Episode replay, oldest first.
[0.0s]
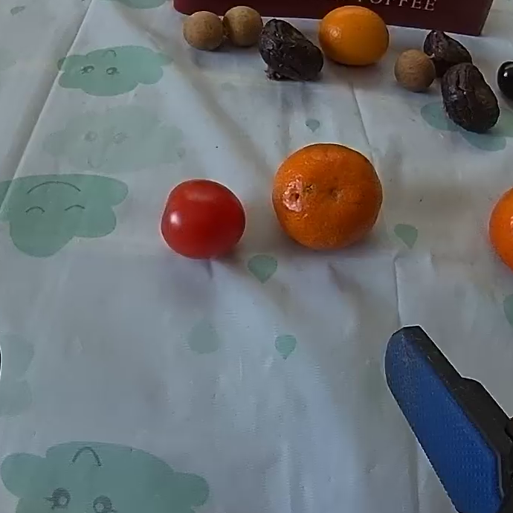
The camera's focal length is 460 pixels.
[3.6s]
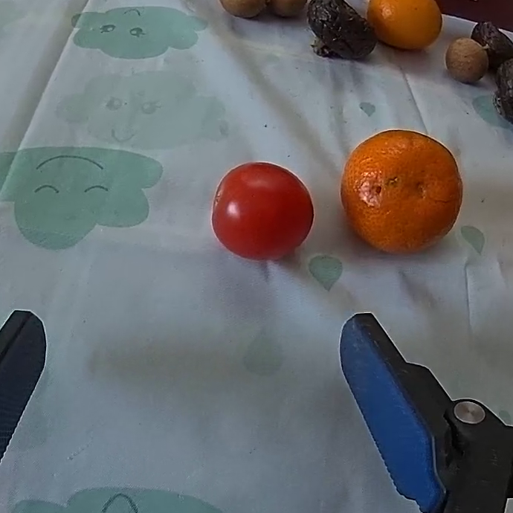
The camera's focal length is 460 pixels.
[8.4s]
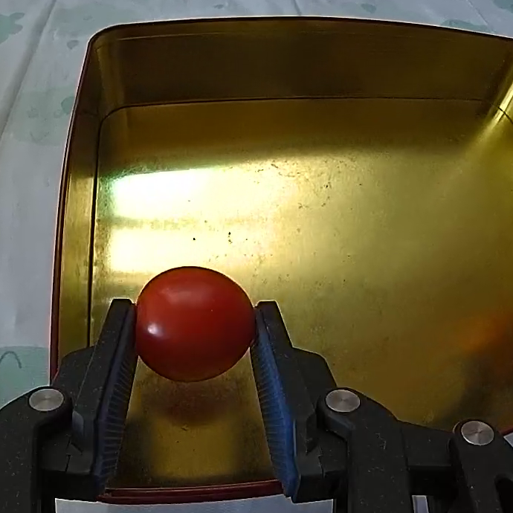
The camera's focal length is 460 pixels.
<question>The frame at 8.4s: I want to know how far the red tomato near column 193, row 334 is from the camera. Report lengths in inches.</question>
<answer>The distance from the camera to the red tomato near column 193, row 334 is 3.9in.</answer>
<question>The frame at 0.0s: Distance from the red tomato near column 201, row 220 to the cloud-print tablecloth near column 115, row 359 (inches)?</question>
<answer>The estimated distance from the red tomato near column 201, row 220 to the cloud-print tablecloth near column 115, row 359 is 2.3in.</answer>
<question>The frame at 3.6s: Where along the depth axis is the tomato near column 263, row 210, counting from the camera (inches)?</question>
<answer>The scene depth at the tomato near column 263, row 210 is 5.1in.</answer>
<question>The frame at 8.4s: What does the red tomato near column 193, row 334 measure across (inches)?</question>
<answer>Width-wise, the red tomato near column 193, row 334 comes in at 1.1in.</answer>
